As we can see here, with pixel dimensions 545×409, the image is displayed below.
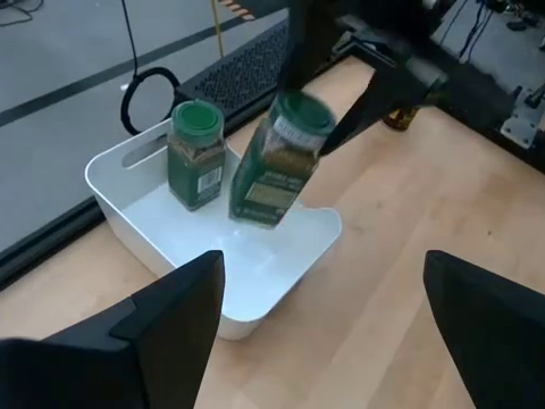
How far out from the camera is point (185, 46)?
6.558ft

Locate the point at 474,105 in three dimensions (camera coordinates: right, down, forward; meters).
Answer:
(0.095, -0.047, 0.169)

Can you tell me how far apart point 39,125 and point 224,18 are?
125.9cm

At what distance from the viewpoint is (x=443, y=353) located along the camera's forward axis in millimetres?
354

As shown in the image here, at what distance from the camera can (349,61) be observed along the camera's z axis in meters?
0.633

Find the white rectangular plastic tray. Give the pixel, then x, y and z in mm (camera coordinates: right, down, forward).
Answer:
(292,256), at (21, 54, 384)

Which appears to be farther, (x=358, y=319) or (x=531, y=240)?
(x=531, y=240)

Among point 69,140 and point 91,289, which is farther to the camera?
point 69,140

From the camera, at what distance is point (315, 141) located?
0.768 ft

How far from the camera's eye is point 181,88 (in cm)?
92.0

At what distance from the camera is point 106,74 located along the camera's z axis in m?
1.745

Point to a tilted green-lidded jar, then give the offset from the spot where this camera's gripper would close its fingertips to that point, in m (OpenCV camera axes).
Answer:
[281, 159], offset (-0.009, -0.050, 0.137)

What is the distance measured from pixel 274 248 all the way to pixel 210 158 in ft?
0.375

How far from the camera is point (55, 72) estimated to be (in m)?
1.686

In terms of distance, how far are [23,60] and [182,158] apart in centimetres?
180.0

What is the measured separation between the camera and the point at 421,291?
0.391m

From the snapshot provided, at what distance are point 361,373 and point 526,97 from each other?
0.601 metres

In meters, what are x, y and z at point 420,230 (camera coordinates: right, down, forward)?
(0.182, 0.031, 0.442)

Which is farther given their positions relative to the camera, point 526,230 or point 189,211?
point 526,230
